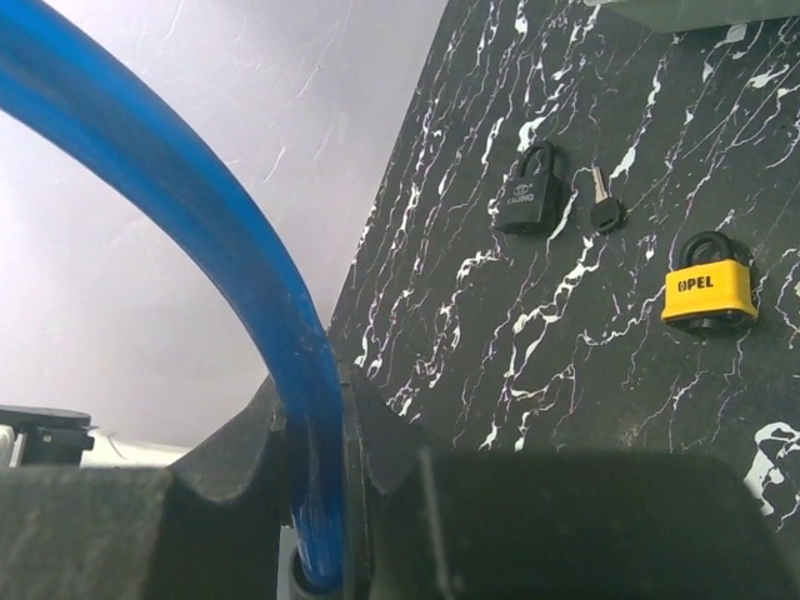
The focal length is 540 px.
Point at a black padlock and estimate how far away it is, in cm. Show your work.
Location: (529, 205)
Endpoints: (524, 234), (544, 142)
Size in the image = sqrt((544 - 524)^2 + (234 - 142)^2) = 94 px
Actual size: about 9.0 cm
Depth = focal length * actual size / size in the image = 540 * 9.0 / 94 = 51.7 cm
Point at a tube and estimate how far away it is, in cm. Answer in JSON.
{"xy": [3, 44], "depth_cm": 6.1}
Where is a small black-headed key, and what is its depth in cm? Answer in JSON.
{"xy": [606, 213], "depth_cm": 44.2}
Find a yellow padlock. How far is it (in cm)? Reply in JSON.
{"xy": [709, 306], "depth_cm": 33.6}
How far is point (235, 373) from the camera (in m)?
0.897
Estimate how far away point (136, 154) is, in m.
0.072
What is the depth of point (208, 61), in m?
0.704
